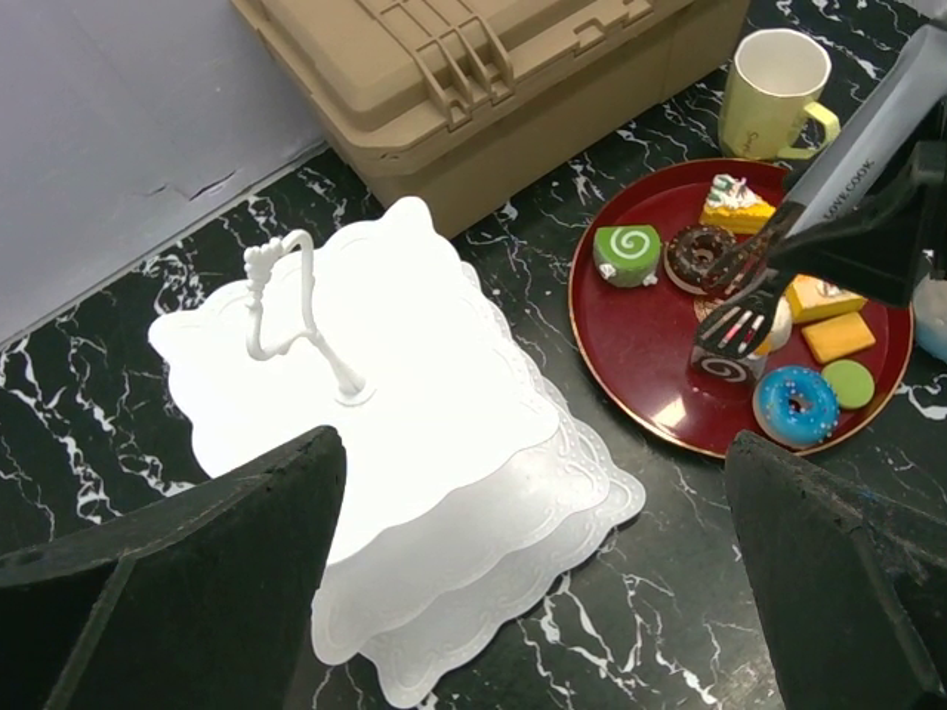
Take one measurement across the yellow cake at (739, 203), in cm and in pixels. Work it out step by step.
True span ≈ 4.2 cm
Edge pixels: (732, 230), (745, 185)
Apparent span = √((745 − 732)² + (230 − 185)²) = 47 px
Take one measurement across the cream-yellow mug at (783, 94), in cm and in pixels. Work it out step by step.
True span ≈ 8.0 cm
Edge pixels: (724, 94), (819, 94)
Apparent span = 819 − 724 = 95 px
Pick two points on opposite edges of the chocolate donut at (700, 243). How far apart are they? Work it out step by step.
True span ≈ 6.4 cm
Edge pixels: (676, 283), (712, 226)
Apparent span = √((712 − 676)² + (283 − 226)²) = 67 px
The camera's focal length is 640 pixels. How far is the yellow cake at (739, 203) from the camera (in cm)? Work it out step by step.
Distance from the camera = focal length × true span / apparent span = 640 × 4.2 / 47 = 57.2 cm
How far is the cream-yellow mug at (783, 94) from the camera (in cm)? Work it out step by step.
Distance from the camera = focal length × true span / apparent span = 640 × 8.0 / 95 = 53.9 cm
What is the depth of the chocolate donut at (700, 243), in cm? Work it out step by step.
Distance from the camera = focal length × true span / apparent span = 640 × 6.4 / 67 = 61.1 cm
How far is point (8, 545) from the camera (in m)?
0.528
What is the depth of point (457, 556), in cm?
37.9
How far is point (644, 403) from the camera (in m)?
0.555
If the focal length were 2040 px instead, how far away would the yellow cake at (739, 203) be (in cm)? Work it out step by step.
Distance from the camera = focal length × true span / apparent span = 2040 × 4.2 / 47 = 182.3 cm
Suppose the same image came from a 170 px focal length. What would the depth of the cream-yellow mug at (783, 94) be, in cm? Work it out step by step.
Distance from the camera = focal length × true span / apparent span = 170 × 8.0 / 95 = 14.3 cm
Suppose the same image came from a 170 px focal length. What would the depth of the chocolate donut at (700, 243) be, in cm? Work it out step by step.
Distance from the camera = focal length × true span / apparent span = 170 × 6.4 / 67 = 16.2 cm
